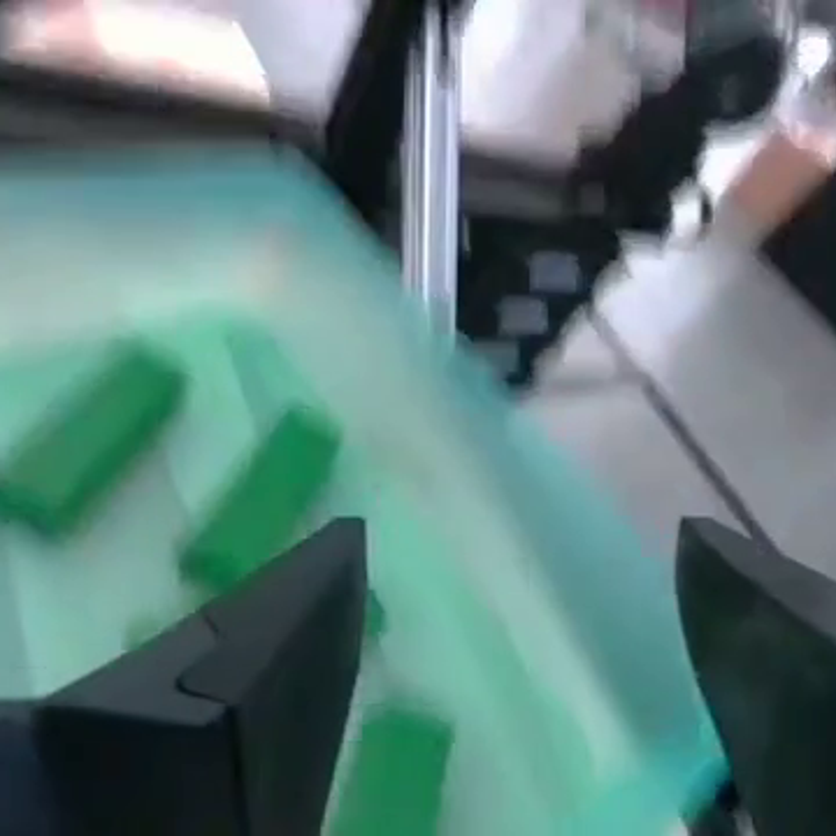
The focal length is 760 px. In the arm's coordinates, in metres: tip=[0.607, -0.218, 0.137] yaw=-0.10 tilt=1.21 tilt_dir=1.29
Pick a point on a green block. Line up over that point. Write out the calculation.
Green block: pixel (70, 460)
Where the gripper would land: below the image
Offset right in the image ~ -0.087 m
Offset up in the image ~ 0.096 m
Image right, in the arm's axes = (cos(yaw), sin(yaw)) = (cos(-0.10), sin(-0.10)) = (0.995, -0.100)
Image up, in the arm's axes = (-sin(yaw), cos(yaw)) = (0.100, 0.995)
Move = offset right * image right + offset up * image up = -0.087 * (0.995, -0.100) + 0.096 * (0.100, 0.995) = (-0.077, 0.104) m
Target = tip + move = (0.607, -0.218) + (-0.077, 0.104) = (0.530, -0.114) m
Distance to move = sqrt((-0.077)**2 + 0.104**2) = 0.129 m
Lined up to begin with (within 0.02 m)? 0.129 >= 0.02, so no
